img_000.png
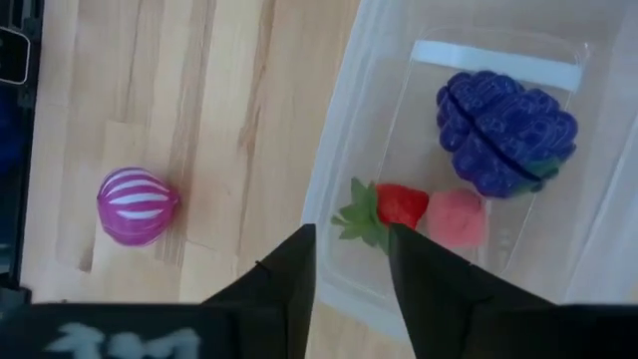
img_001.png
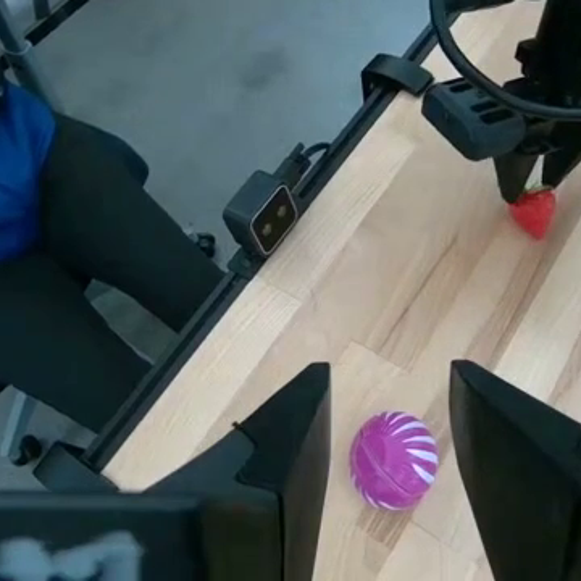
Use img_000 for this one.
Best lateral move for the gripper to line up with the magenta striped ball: left.
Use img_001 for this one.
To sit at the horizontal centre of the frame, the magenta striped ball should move left.
